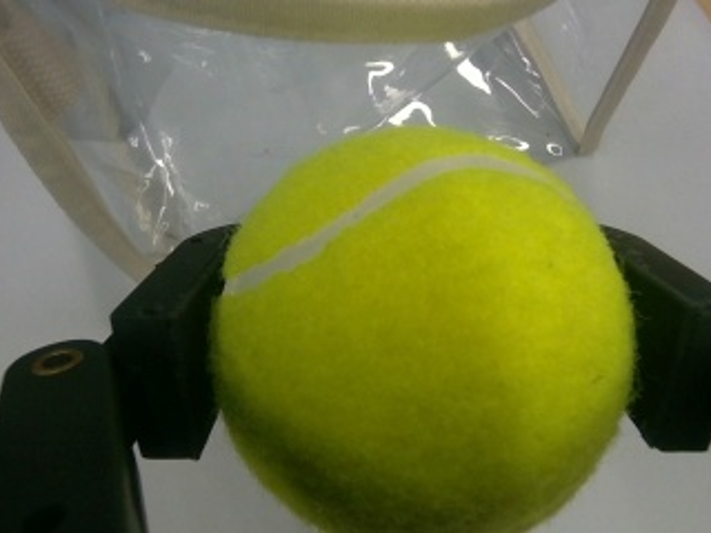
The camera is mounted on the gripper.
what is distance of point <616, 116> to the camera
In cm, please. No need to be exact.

27 centimetres

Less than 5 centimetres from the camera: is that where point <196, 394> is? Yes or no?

No

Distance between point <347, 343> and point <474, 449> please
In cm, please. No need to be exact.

2 centimetres

